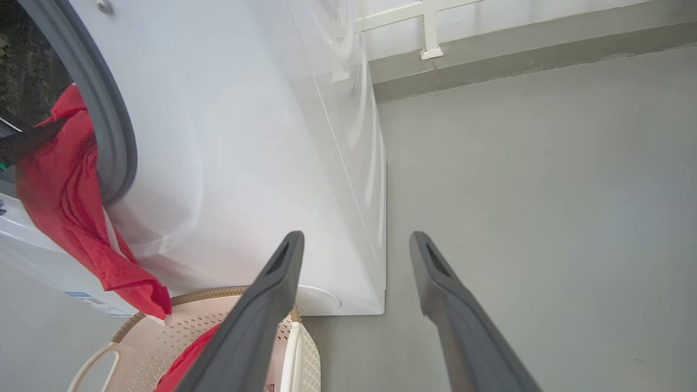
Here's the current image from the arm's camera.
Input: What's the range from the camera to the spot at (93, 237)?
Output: It's 10.4 inches away.
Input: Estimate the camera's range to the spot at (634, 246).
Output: 14.6 inches from the camera.
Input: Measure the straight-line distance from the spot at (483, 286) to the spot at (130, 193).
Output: Straight line: 18.2 inches.
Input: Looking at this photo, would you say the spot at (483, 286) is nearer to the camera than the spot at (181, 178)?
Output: nope
